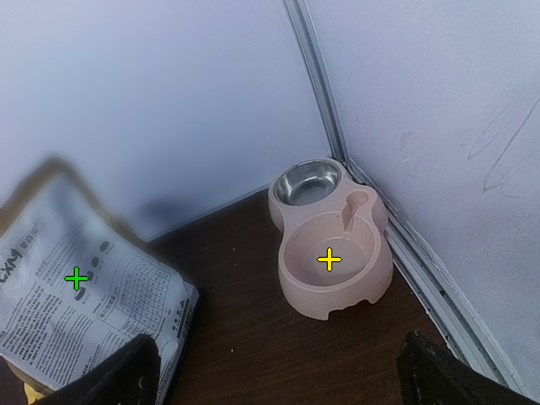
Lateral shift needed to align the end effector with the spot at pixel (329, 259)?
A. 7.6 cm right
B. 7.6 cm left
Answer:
A.
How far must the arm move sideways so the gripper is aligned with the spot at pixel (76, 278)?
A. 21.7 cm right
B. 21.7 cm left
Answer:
B.
